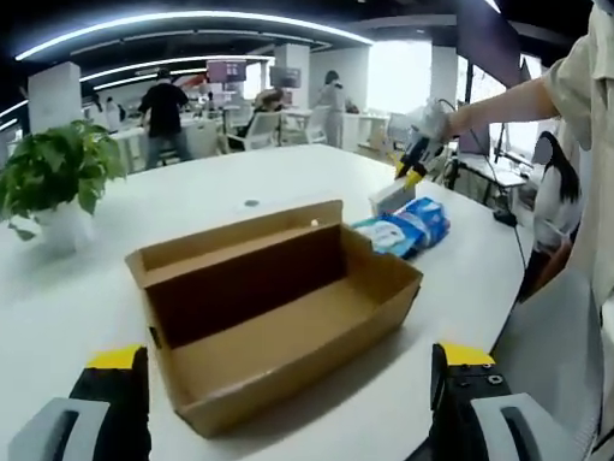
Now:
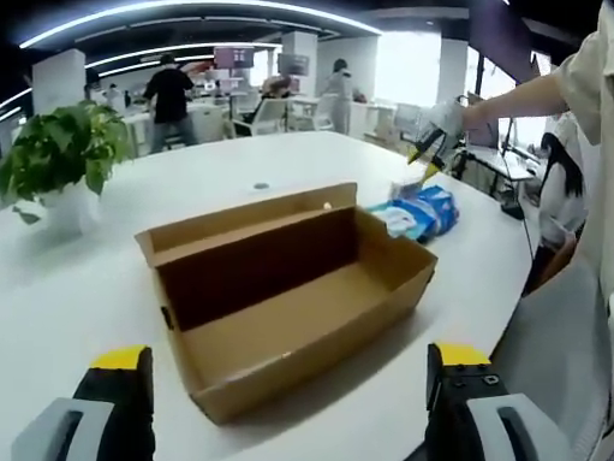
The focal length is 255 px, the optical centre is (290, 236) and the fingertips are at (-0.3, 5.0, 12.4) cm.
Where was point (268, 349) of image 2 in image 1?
[255, 365]
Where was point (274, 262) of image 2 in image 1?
[261, 282]
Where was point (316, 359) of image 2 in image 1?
[302, 374]
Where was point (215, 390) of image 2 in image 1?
[202, 405]
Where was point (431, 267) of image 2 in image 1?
[417, 283]
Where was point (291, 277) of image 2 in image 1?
[281, 293]
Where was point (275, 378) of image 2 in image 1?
[261, 393]
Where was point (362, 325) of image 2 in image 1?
[349, 340]
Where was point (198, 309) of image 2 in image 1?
[188, 328]
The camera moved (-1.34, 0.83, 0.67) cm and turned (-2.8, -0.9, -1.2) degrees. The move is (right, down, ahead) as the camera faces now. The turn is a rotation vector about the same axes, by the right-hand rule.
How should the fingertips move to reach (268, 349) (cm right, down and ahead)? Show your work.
Same point in image 1: (255, 365)
Lens distortion: too large to triangulate
Depth ~ 26.3 cm
Right of the camera ~ -2.4 cm
Down from the camera ~ 12.6 cm
From the fingertips = (right, down, depth) - fingertips = (-2.4, 12.6, 26.3) - (-0.3, 5.0, 12.4) = (-2.1, 7.6, 13.9) cm
Between the fingers? no
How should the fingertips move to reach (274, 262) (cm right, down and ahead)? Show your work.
Same point in image 1: (261, 282)
Lens distortion: small
Corrected for the turn = (261, 282) rotated by (2.8, 0.9, 1.2) degrees = (264, 269)
Disparity in x = 264 - 274 = -10 px
Pixels from centre = 264 - 290 = -26 px
Depth = (focal length * move right - pixels from centre * move ahead) / disparity = (255 * (-1.34) - (-26) * 0.67) / (-10) = (-341.7 - (-17.42)) / (-10) = -324.28 / (-10) = 32.4 cm
Right of the camera = (x - centre x) * depth / focal length = (274 - 290) * 32.4 / 255 = -2.0 cm
Down from the camera = (y - centre y) * depth / focal length = (262 - 236) * 32.4 / 255 = 3.3 cm
From the fingertips = (right, down, depth) - fingertips = (-2.0, 3.3, 32.4) - (-0.3, 5.0, 12.4) = (-1.7, -1.7, 20.0) cm
Between the fingers? no
